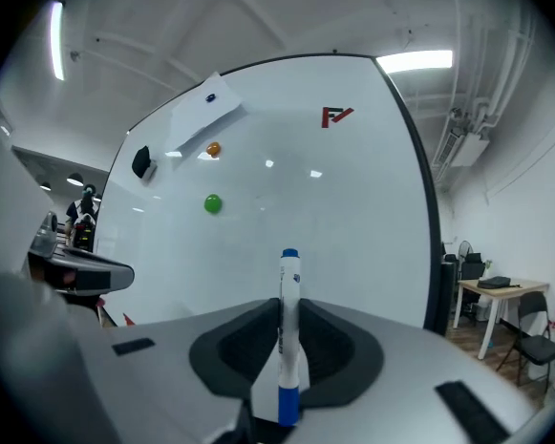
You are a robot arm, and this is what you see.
1. From where this photo was taken, how far away is the point at x=266, y=224 in inches? Leave out the unit.
8.0
2. checking depth order, the point at x=251, y=159 or the point at x=266, y=252 nearer the camera?
point at x=266, y=252
3. From this vantage point, how far off is the point at x=259, y=231 in inches? Leave out the unit.
8.0
4. In this picture, how far from the camera is the point at x=296, y=258 in inches? Leave out the unit.
4.6
